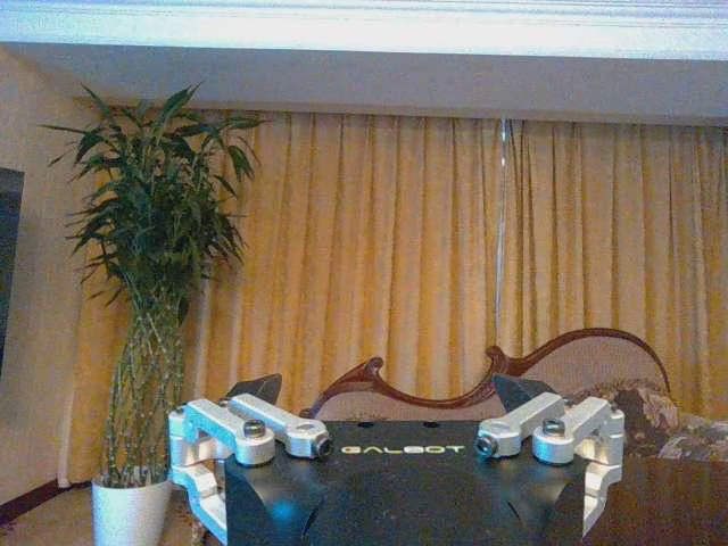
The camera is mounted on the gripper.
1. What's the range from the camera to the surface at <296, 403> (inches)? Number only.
102.5
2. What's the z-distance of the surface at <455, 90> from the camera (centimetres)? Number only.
233.9
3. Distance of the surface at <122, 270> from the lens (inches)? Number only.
78.4
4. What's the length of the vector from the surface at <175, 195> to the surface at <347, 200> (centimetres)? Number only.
106.3
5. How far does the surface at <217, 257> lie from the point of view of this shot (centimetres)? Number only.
271.8
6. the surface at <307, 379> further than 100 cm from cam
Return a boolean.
true
